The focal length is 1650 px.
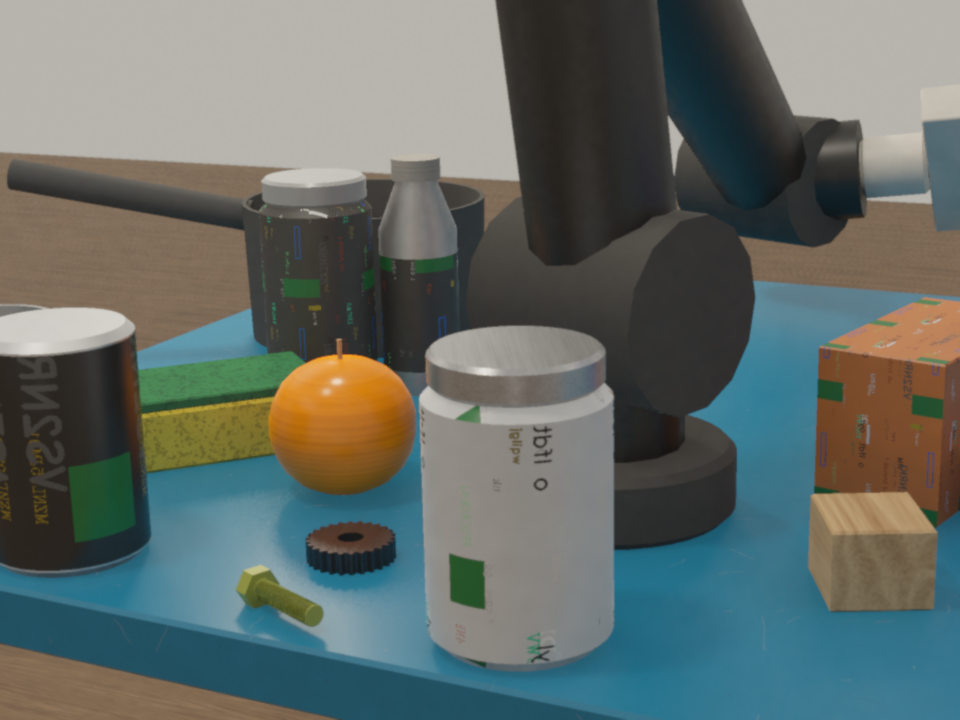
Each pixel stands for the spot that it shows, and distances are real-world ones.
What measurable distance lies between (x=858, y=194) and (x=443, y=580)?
0.650 metres

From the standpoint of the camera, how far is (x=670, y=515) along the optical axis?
76.1 cm

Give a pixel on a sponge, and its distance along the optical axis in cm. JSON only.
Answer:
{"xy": [210, 410], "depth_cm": 88.8}

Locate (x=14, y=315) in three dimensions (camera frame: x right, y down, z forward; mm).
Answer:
(-217, -21, 769)

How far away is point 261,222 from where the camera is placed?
0.984 metres

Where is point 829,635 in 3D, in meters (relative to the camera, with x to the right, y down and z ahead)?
(0.142, 0.112, 0.670)

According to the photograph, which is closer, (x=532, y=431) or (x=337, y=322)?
(x=532, y=431)

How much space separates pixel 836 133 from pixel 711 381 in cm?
47.9

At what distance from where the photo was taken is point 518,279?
2.532 ft

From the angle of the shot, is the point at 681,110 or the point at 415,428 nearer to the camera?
the point at 415,428

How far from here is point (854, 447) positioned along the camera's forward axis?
2.620ft

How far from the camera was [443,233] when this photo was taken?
0.995 metres

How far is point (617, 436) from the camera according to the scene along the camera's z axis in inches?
30.43

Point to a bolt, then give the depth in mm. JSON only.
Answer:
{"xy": [276, 596], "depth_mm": 694}

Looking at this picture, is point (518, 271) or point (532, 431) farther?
point (518, 271)

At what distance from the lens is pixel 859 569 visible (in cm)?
68.6

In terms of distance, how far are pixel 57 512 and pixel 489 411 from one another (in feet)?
0.758

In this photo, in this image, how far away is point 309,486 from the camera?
2.728 feet

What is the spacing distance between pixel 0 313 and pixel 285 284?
164 millimetres
